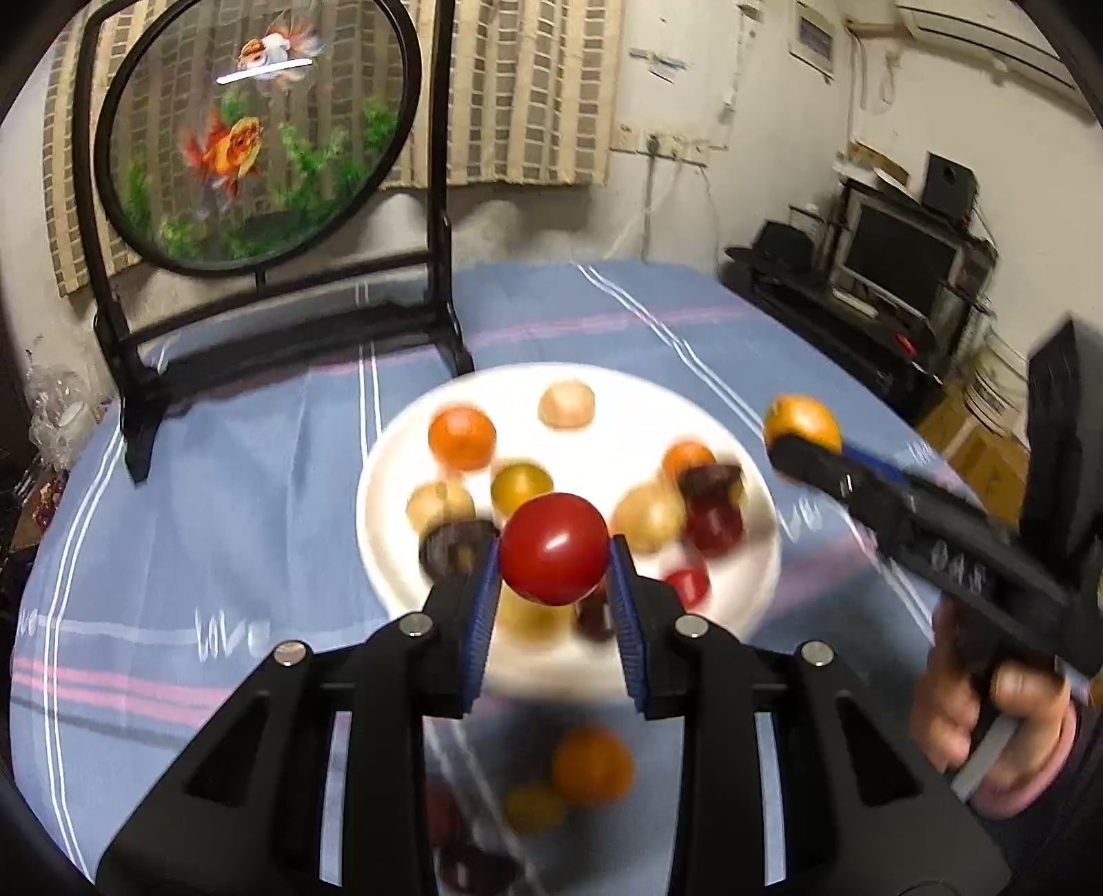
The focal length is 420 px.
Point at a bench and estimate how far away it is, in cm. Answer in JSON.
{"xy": [262, 552], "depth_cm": 21.2}
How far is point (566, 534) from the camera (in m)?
0.110
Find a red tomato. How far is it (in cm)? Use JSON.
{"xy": [553, 548], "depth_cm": 10.9}
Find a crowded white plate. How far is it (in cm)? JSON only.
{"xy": [387, 483], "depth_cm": 23.8}
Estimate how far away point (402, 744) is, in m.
0.046
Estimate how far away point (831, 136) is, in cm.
101.3
